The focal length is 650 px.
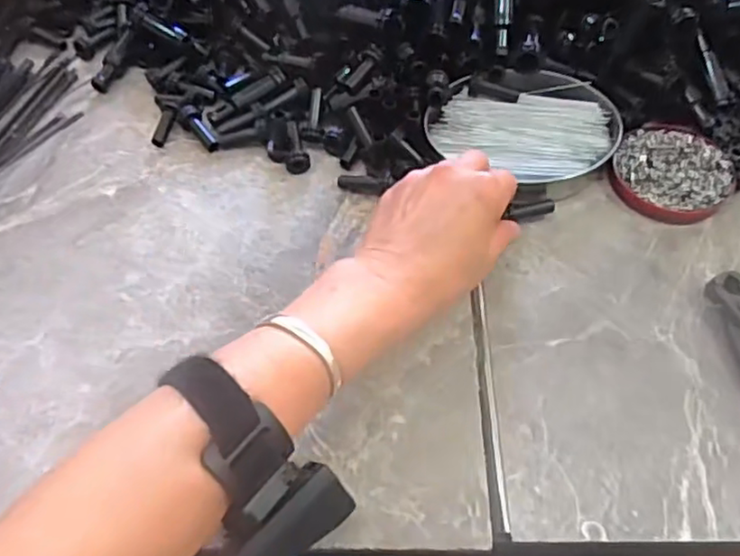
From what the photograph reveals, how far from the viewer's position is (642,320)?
406mm

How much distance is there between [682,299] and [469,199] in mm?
164

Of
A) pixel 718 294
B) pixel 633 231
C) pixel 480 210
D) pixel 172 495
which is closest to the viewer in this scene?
pixel 172 495

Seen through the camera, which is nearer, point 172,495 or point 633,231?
point 172,495

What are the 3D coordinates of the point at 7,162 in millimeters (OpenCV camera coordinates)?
(-268, -86, 481)

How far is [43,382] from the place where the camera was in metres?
0.387

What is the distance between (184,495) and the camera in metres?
0.257

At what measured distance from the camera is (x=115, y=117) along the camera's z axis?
0.505 meters

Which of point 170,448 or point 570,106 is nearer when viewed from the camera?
point 170,448

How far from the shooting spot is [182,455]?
26.1 centimetres

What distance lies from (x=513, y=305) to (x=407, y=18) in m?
0.220

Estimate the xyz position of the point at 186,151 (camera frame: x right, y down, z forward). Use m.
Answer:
(-0.137, -0.095, 0.485)

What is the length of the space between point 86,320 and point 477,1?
13.83 inches

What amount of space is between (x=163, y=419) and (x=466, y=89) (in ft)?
1.099

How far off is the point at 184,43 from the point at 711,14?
0.395 meters

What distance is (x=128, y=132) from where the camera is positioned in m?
0.497

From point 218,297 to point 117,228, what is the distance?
0.309ft

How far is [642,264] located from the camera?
0.426 m

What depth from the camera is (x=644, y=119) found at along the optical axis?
1.587 feet

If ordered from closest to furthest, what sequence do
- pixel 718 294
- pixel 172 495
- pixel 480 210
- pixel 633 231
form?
1. pixel 172 495
2. pixel 480 210
3. pixel 718 294
4. pixel 633 231

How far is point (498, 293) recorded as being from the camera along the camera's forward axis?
1.368 ft

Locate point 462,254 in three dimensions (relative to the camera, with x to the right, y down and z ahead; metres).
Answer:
(0.050, -0.012, 0.349)
